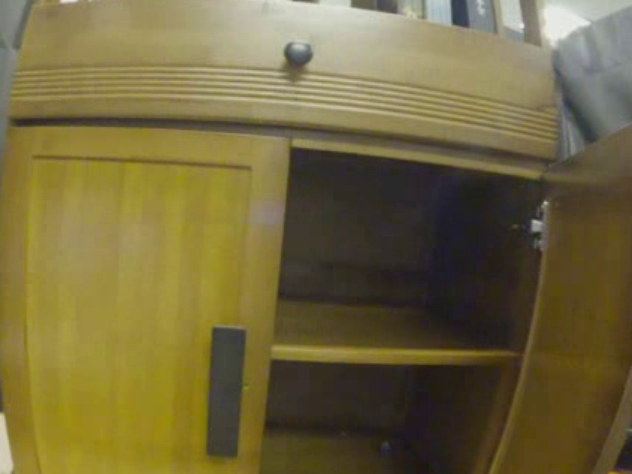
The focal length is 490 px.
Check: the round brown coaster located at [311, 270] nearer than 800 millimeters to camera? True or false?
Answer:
This photo doesn't show any round brown coaster.
